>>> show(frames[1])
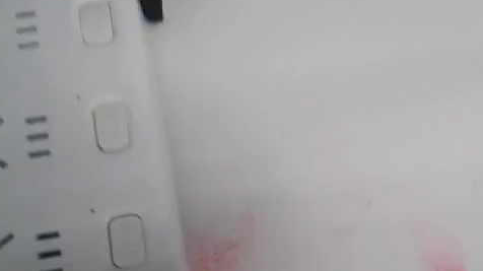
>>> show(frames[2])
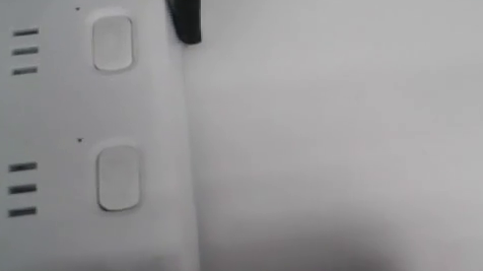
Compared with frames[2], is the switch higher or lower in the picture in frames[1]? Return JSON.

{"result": "lower"}

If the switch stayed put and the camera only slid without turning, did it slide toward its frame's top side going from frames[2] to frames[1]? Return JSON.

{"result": "yes"}

